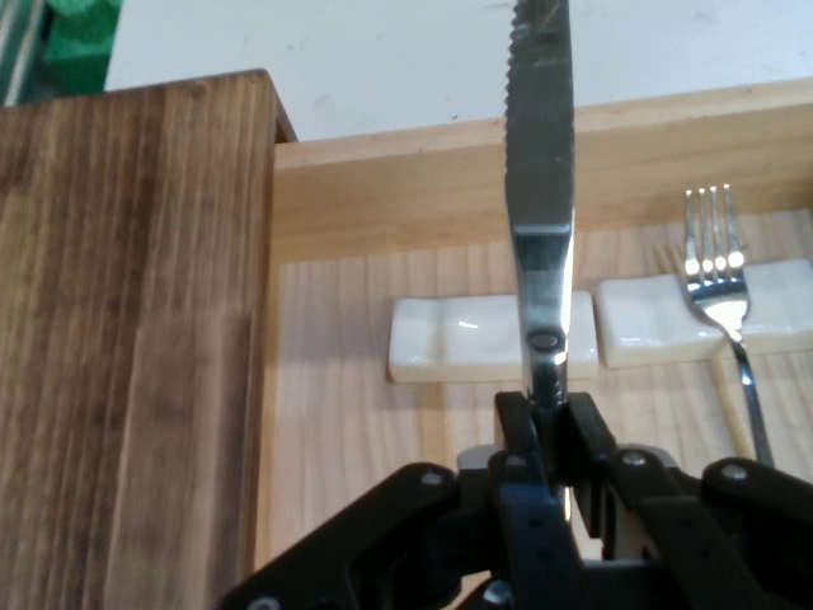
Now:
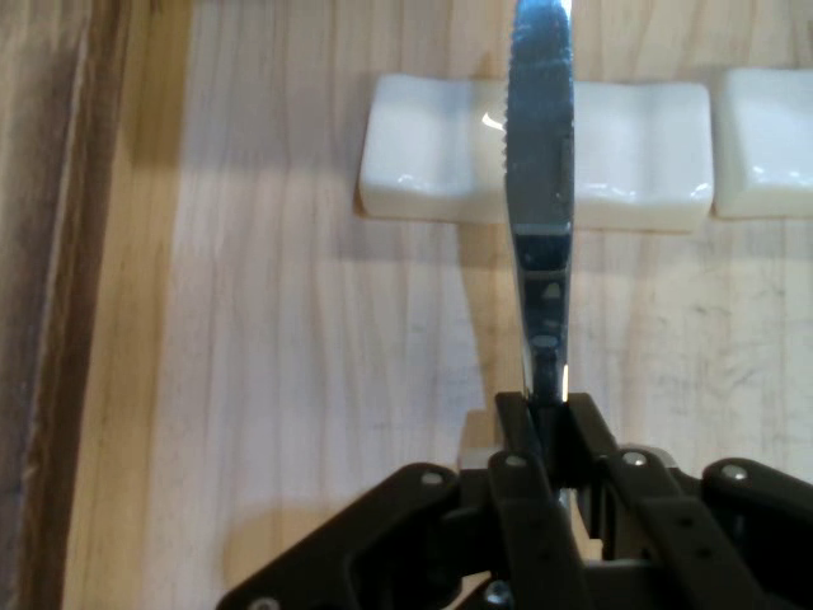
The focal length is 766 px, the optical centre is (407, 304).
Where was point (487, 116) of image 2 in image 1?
[462, 318]
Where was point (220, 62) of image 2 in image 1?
[299, 298]
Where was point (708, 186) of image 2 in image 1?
[595, 349]
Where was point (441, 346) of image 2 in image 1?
[447, 461]
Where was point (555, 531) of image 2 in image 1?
on the gripper
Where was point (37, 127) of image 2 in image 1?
[237, 347]
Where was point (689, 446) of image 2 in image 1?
hidden
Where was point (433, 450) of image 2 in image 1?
hidden
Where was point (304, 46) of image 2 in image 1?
[349, 284]
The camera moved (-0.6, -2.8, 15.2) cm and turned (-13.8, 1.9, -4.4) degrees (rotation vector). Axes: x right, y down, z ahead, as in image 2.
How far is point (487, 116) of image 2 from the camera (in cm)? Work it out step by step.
Match in image 1: (462, 318)
Lens distortion: small
Without the rotation = (462, 318) rotated by (13.8, -1.9, 4.4) degrees = (443, 134)
Shift in x = 443 - 487 = -44 px
Pixels from centre = 443 - 407 = 36 px
Depth = (focal length · move right - pixels from centre · move ahead) / shift = (766 · (-0.6) - 36 · 15.2) / (-44) = (-459.6 - 547.2) / (-44) = -1006.8 / (-44) = 22.9 cm
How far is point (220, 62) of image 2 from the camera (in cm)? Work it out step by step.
Match in image 1: (299, 298)
Lens distortion: small
Without the rotation = (299, 298) rotated by (13.8, -1.9, 4.4) degrees = (277, 99)
Shift in x = 277 - 220 = 57 px
Pixels from centre = 277 - 407 = -130 px
Depth = (focal length · move right - pixels from centre · move ahead) / shift = (766 · (-0.6) - (-130) · 15.2) / 57 = (-459.6 - (-1976)) / 57 = 1516.4 / 57 = 26.6 cm
